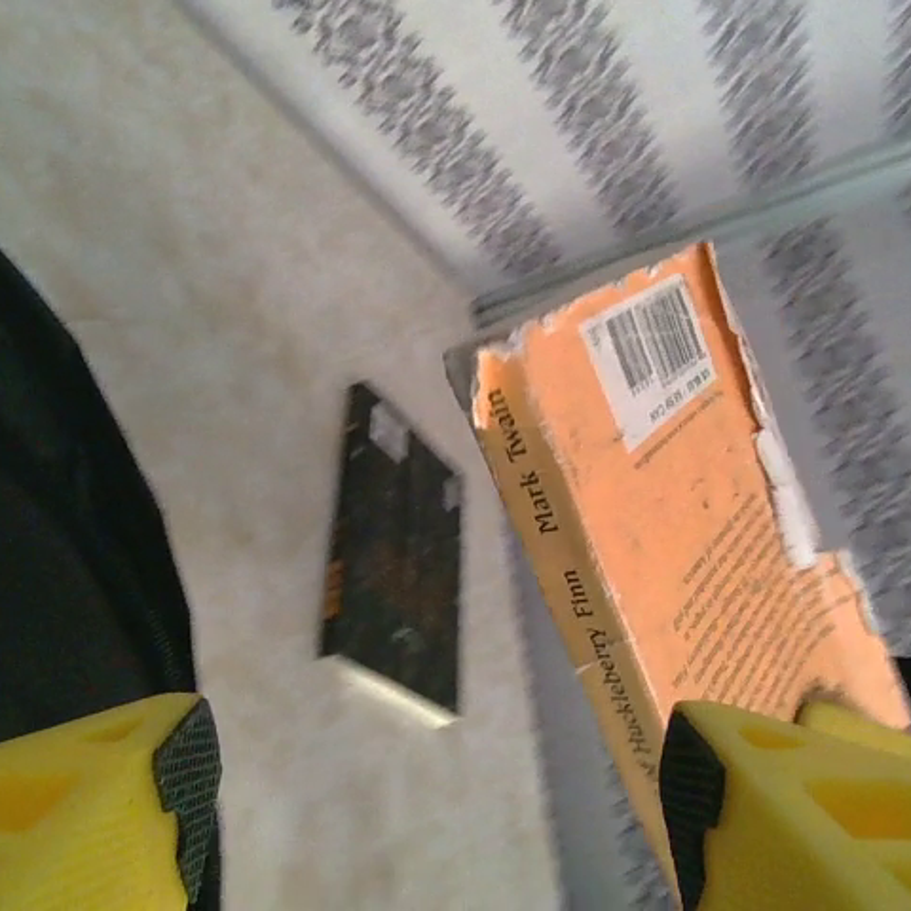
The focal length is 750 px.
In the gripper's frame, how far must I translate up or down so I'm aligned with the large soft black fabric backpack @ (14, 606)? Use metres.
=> Move the gripper 0.04 m down.
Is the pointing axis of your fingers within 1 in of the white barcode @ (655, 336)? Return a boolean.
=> false
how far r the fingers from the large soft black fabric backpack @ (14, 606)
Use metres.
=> About 0.14 m.
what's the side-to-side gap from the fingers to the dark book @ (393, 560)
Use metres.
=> 0.03 m left, approximately.
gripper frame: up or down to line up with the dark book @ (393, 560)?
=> Move down.
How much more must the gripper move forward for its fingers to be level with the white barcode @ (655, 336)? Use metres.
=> Approximately 0.11 m.
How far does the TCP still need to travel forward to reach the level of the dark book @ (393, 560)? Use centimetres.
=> Looks like 36 cm.
